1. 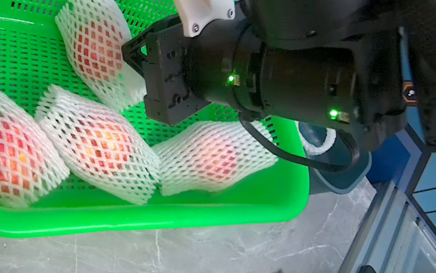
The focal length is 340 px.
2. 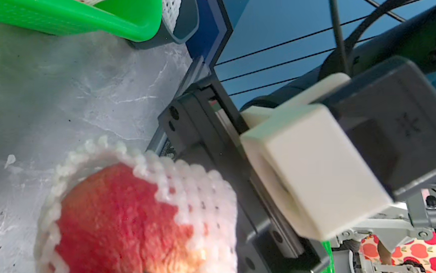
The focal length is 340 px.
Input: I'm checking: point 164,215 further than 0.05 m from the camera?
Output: yes
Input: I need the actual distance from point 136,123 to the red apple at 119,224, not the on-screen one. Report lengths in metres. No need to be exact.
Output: 0.35
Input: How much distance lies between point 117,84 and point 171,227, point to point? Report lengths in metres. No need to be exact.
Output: 0.33
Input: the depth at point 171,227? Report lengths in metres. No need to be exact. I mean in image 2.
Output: 0.10
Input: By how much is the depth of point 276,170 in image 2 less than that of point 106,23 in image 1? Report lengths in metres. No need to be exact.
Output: 0.21
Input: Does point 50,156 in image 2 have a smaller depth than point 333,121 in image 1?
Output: no
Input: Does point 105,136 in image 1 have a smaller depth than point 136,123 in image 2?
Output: yes
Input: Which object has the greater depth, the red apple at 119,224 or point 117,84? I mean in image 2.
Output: point 117,84
